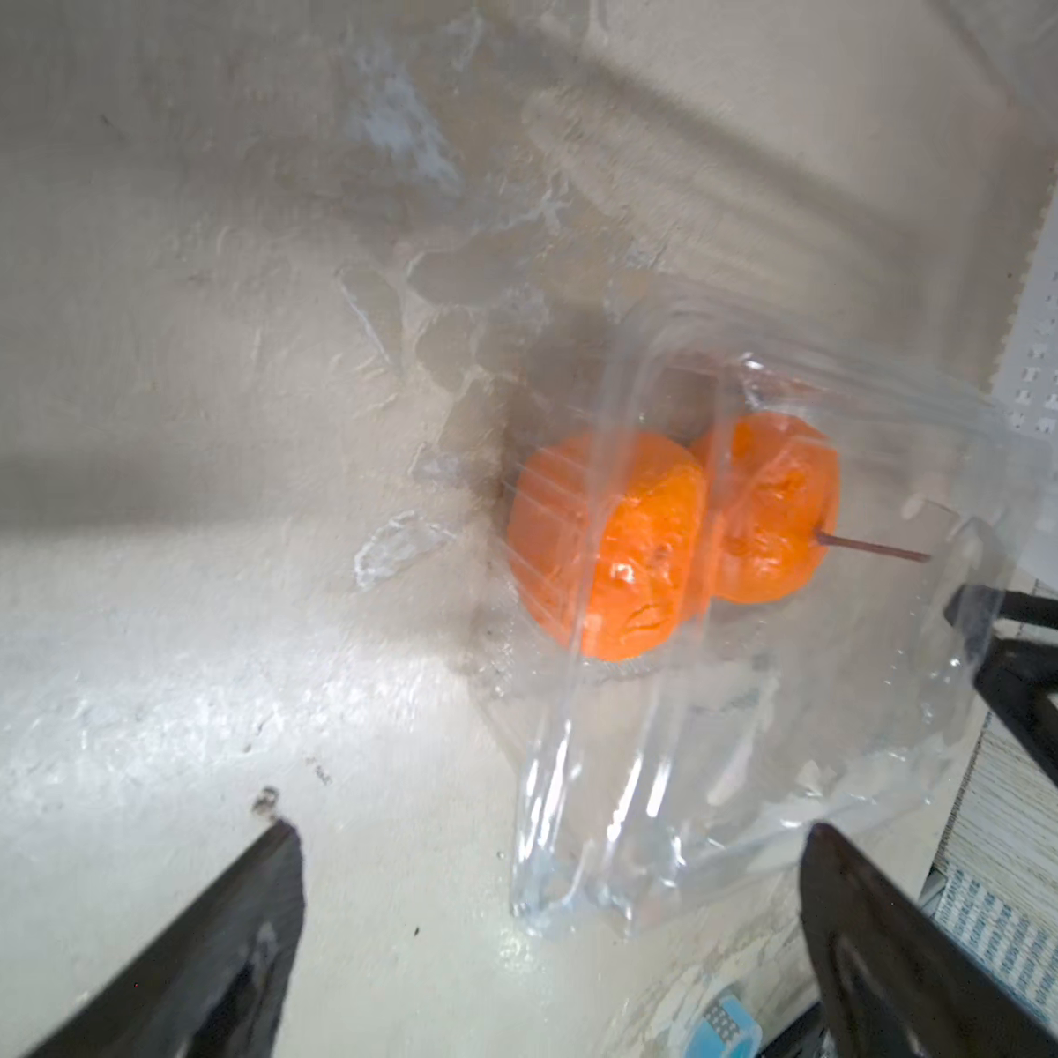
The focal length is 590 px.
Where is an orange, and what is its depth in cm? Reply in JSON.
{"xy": [638, 578], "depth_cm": 14.3}
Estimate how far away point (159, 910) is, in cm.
14.1
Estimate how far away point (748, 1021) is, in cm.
34.2
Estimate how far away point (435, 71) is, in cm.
12.2
